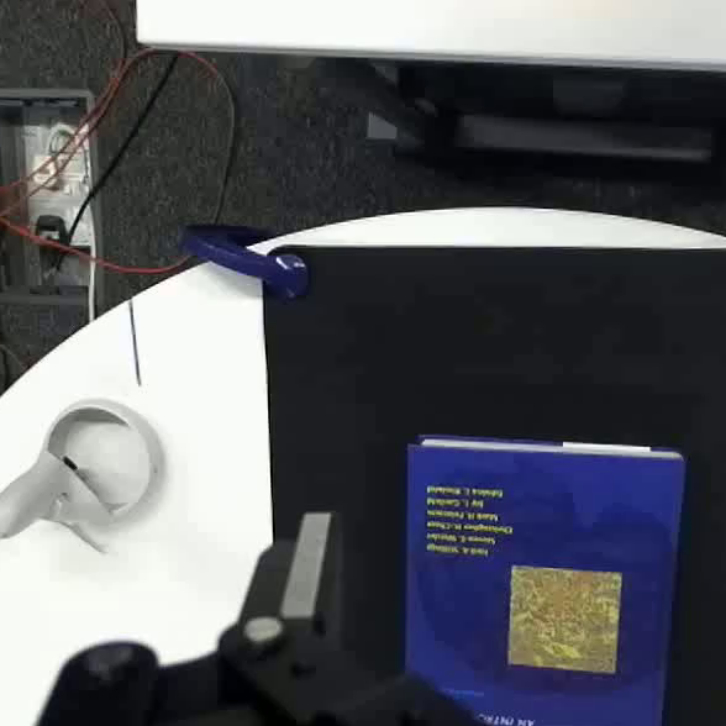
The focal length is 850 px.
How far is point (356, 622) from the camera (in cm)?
65.6
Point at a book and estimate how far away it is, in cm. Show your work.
Position in the image: (543, 519)
Edges: (405, 588), (671, 602)
Apparent span = √((671 - 405)² + (602 - 588)²) = 266 px
Physical span ≈ 18.1 cm
Depth = focal length × physical span / apparent span = 850 × 18.1 / 266 = 57.8 cm
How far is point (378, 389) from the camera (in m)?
0.611
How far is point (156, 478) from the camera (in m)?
0.660
